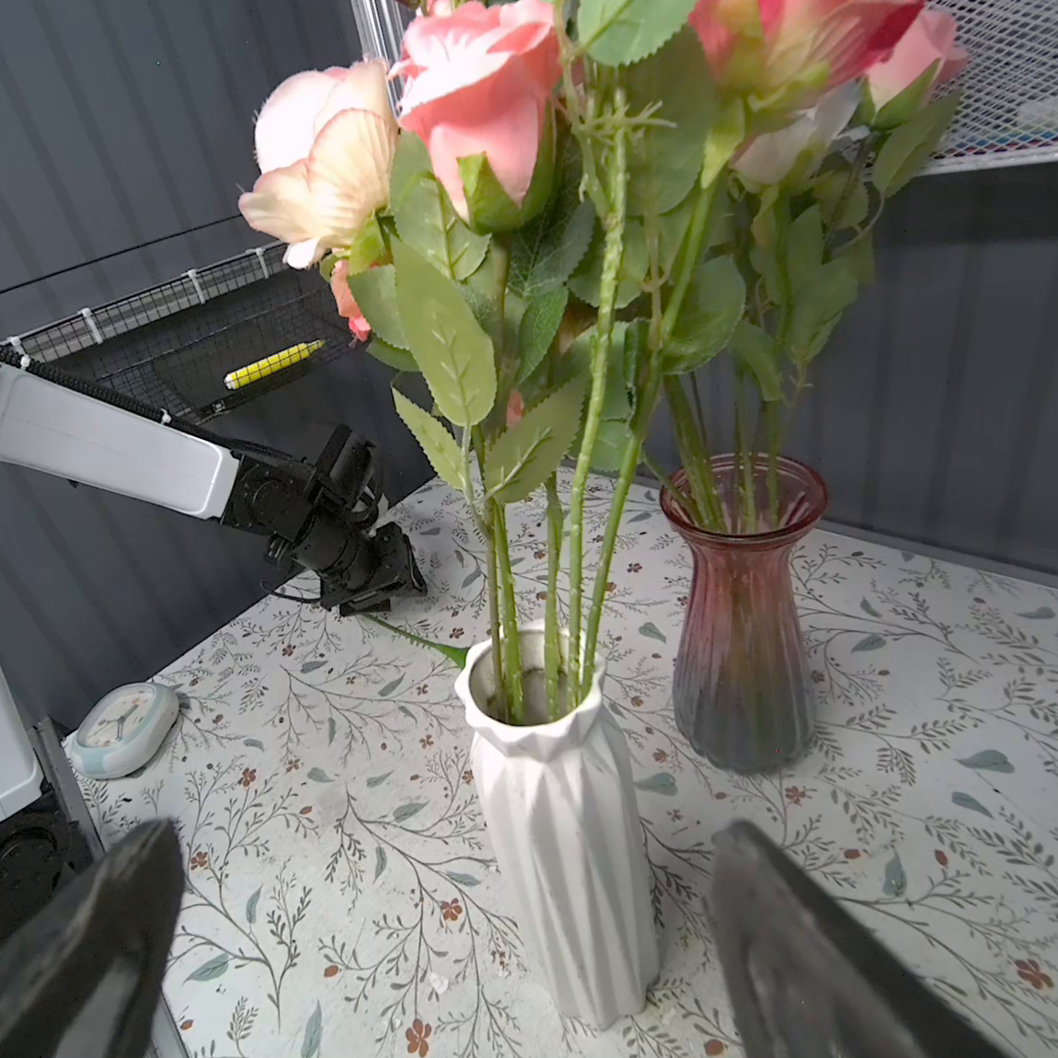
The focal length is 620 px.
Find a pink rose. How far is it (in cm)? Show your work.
Location: (475, 66)
Endpoints: (400, 108), (545, 108)
Span in the image = 545 - 400 = 145 px
Actual span ~ 4.3 cm
Depth = focal length * actual span / span in the image = 620 * 4.3 / 145 = 18.4 cm
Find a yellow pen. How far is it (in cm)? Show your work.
Location: (304, 350)
Endpoints: (224, 384), (324, 341)
Span in the image = sqrt((324 - 224)**2 + (384 - 341)**2) = 109 px
Actual span ~ 12.3 cm
Depth = focal length * actual span / span in the image = 620 * 12.3 / 109 = 70.0 cm
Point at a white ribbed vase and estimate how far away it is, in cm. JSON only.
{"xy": [548, 772], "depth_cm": 27.4}
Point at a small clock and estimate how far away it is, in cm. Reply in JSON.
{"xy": [120, 737], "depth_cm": 64.3}
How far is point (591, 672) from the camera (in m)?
0.275
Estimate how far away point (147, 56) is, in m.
0.674
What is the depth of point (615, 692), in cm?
56.8
